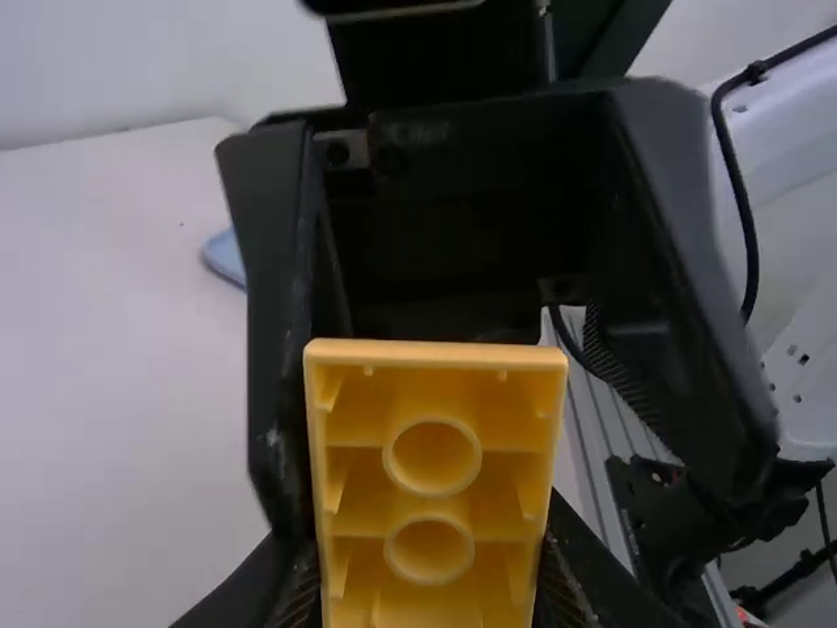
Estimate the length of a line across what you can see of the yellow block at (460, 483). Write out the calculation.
Actual span ≈ 3.2 cm
Edges: (314, 483), (551, 483)
Apparent span = 551 − 314 = 237 px
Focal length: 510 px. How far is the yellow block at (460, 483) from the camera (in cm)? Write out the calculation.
Depth = focal length × actual span / apparent span = 510 × 3.2 / 237 = 6.9 cm
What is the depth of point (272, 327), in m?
0.07
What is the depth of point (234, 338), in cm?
45.1
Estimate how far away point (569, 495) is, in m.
0.52
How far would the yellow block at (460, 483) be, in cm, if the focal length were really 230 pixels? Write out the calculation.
Depth = focal length × actual span / apparent span = 230 × 3.2 / 237 = 3.1 cm
